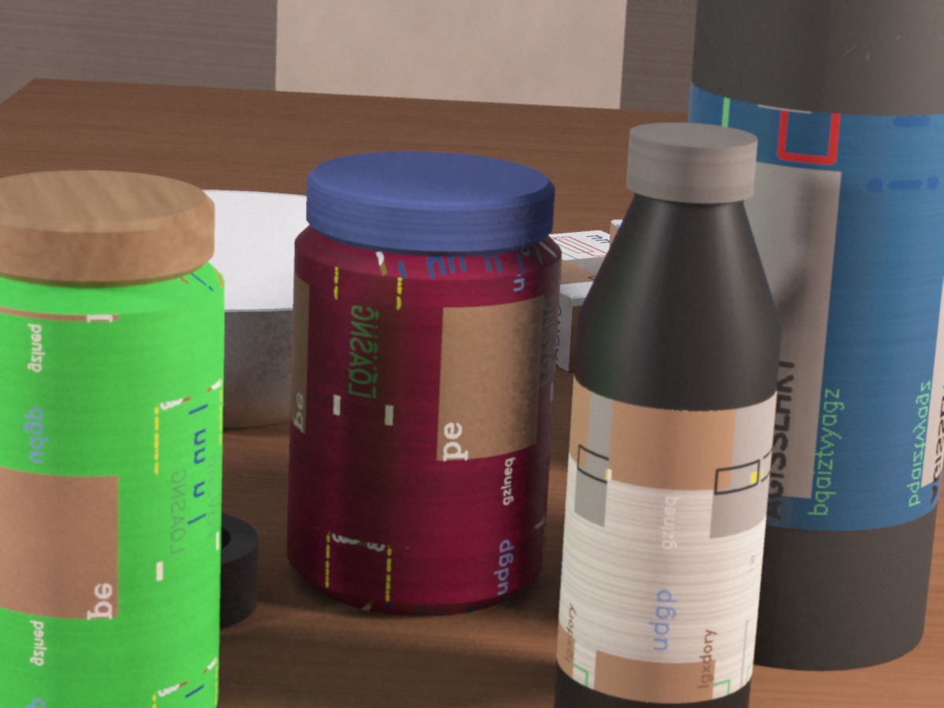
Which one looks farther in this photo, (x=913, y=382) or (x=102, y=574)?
(x=913, y=382)

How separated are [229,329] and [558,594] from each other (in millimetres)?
146

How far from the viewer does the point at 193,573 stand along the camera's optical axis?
53.8cm

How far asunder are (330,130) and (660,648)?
30.84 inches

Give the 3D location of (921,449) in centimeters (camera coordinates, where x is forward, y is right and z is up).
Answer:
(60.8, 11.9, -2.5)

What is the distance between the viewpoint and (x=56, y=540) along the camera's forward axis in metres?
0.520

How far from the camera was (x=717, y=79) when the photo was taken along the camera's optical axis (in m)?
0.589

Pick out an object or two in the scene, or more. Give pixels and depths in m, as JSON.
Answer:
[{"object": "bottle", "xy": [670, 437], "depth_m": 0.536}]

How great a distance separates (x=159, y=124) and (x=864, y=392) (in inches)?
30.07

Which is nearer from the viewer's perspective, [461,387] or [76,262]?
[76,262]

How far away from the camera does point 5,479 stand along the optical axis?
51.9 cm

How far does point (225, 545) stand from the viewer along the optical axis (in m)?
0.643

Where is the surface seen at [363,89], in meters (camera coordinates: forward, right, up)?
(2.197, -0.103, 0.252)

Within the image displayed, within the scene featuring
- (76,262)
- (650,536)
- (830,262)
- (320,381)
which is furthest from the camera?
(320,381)

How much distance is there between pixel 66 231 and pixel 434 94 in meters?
1.709

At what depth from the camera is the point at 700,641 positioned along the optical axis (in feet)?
1.812

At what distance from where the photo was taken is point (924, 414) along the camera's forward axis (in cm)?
60.5

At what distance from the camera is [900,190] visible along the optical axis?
1.900 ft
